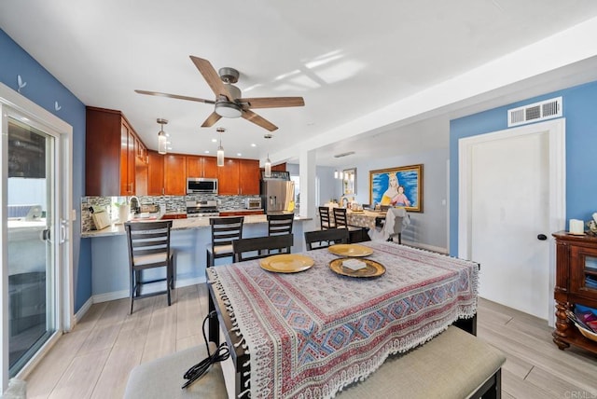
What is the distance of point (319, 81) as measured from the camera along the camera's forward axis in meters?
2.03

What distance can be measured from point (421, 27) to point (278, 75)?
1072 mm

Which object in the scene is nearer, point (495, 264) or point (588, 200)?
point (588, 200)

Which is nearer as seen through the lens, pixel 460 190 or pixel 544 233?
pixel 544 233

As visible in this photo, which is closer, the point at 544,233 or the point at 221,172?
the point at 544,233

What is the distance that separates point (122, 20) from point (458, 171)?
353 cm

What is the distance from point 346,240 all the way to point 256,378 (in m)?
1.58

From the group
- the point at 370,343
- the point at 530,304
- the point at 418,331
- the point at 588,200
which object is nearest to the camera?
the point at 370,343

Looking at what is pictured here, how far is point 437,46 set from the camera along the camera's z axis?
156 centimetres

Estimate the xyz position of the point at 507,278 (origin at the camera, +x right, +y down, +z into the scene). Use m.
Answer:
(2.38, 0.90, 2.57)

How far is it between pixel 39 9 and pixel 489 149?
156 inches

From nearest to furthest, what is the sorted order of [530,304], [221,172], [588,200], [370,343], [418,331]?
[370,343], [418,331], [588,200], [530,304], [221,172]

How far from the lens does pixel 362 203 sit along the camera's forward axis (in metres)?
7.15

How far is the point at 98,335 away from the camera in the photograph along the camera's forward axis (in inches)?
81.0

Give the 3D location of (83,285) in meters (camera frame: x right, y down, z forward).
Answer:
(-2.30, 0.92, 2.43)

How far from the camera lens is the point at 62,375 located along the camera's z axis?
5.28 feet

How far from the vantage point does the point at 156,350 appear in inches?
74.0

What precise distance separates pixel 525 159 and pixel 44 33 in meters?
4.18

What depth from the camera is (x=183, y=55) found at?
1654 mm

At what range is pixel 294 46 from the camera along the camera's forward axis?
155 cm

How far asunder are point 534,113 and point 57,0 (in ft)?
12.3

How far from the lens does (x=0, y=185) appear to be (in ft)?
4.43

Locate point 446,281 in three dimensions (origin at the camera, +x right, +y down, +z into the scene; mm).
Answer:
(798, 441, 1223)
